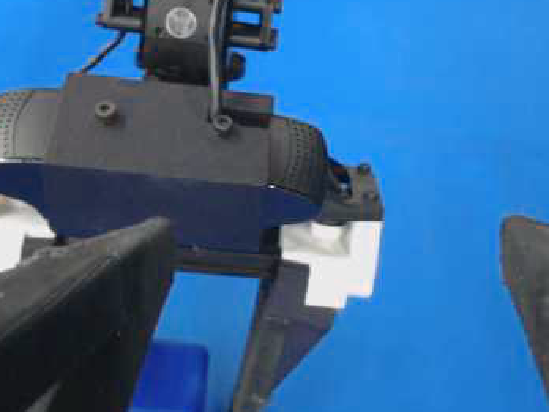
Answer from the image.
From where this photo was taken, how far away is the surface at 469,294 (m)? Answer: 0.495 meters.
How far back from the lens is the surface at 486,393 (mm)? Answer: 455 millimeters.
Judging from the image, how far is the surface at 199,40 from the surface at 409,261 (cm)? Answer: 23.3 centimeters.
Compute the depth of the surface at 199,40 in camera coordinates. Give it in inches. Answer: 12.0 inches.
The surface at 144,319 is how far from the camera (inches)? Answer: 5.7 inches.
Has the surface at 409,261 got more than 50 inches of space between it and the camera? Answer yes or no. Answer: No.
